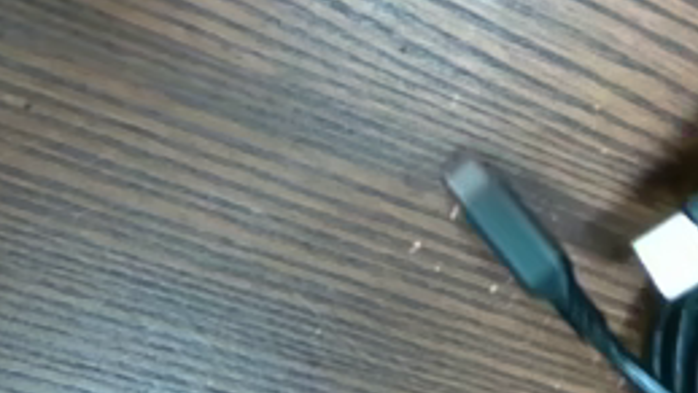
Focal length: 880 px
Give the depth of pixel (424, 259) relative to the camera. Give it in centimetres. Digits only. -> 18.1
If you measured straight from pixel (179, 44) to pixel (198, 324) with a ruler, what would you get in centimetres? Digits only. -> 5.5
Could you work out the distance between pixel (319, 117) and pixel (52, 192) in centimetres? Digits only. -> 5.1
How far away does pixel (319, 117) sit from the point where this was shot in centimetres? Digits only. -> 17.1
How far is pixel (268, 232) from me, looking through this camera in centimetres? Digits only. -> 17.5
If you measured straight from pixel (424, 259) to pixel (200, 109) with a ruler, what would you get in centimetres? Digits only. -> 5.4
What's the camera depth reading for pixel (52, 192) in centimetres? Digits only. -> 16.8
